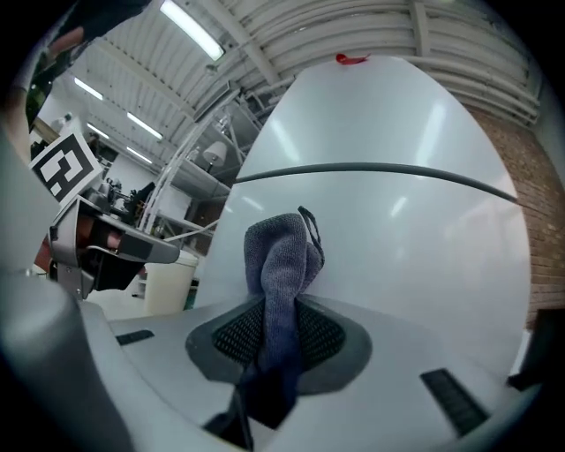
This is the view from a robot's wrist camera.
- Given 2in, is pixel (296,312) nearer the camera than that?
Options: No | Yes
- No
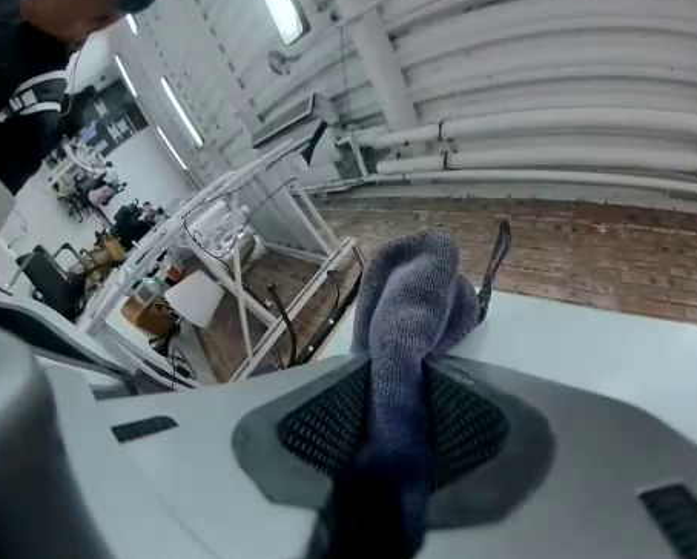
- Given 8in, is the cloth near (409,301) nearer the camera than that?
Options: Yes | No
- Yes
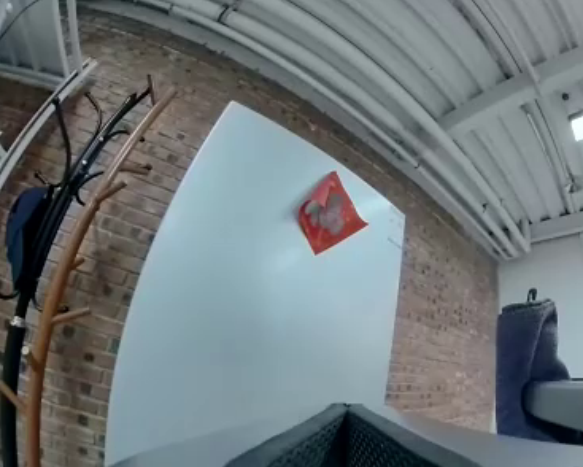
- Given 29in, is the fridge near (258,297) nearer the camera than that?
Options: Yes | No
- Yes
